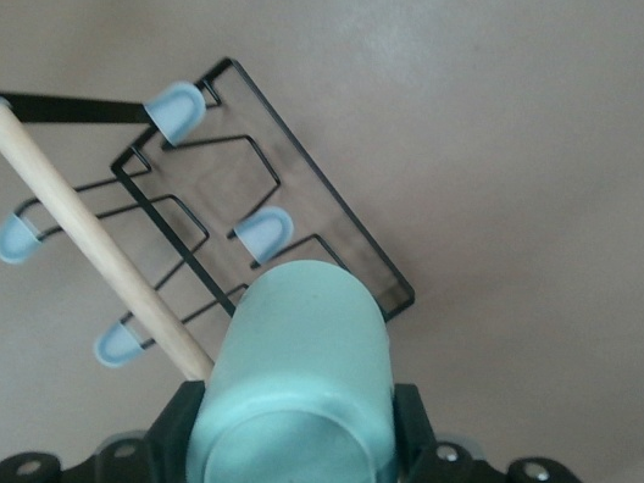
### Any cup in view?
Yes

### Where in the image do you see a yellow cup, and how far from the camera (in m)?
I can't find the yellow cup in this picture.

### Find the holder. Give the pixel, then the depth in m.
(x=203, y=214), 0.37 metres

